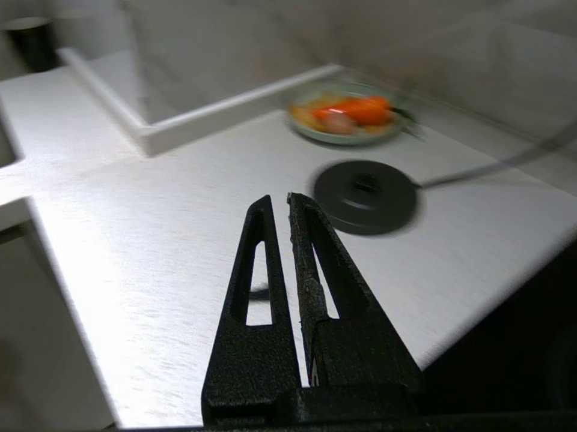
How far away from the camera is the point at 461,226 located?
47.6cm

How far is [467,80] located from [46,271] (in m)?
0.704

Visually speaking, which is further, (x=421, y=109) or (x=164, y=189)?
(x=421, y=109)

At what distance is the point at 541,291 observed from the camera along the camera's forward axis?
40.8cm

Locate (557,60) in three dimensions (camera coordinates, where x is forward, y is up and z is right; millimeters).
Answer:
(513, 194, 333)

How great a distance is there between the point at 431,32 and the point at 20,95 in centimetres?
76.1

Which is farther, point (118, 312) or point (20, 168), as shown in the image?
point (20, 168)

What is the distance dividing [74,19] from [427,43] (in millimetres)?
586

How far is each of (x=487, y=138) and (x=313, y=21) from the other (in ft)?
1.099

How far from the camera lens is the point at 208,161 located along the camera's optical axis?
0.570 m

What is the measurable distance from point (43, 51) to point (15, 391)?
2.275ft

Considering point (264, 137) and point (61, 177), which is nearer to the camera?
point (61, 177)

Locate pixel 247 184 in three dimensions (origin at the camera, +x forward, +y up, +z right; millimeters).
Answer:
(530, 43, -57)

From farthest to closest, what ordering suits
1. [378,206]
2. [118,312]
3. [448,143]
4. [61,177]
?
1. [448,143]
2. [61,177]
3. [378,206]
4. [118,312]

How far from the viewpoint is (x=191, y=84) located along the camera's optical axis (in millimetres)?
574

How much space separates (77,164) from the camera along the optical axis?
22.26 inches

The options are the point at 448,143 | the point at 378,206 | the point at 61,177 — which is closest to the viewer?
the point at 378,206

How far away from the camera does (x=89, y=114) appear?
679 mm

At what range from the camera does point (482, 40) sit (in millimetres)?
549

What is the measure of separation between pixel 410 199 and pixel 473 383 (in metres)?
0.224

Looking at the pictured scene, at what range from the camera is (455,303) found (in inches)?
15.51

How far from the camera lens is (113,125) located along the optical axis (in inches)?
25.52

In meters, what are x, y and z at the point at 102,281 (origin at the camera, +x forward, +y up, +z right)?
(0.403, -0.071, -0.199)
